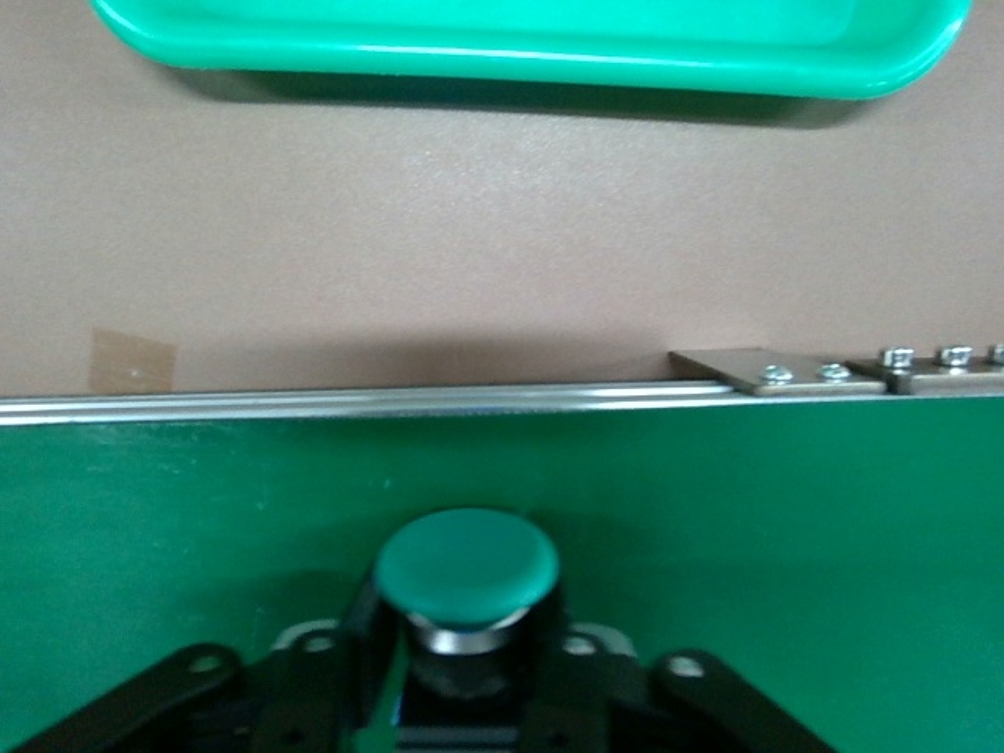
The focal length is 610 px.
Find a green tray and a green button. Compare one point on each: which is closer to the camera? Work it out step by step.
Green tray: at (803, 47), depth ≈ 18.8 cm
Green button: at (461, 568), depth ≈ 13.1 cm
Depths: 13.1 < 18.8
Closer: green button
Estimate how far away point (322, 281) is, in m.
0.208
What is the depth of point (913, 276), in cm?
20.9
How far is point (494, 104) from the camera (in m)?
0.197
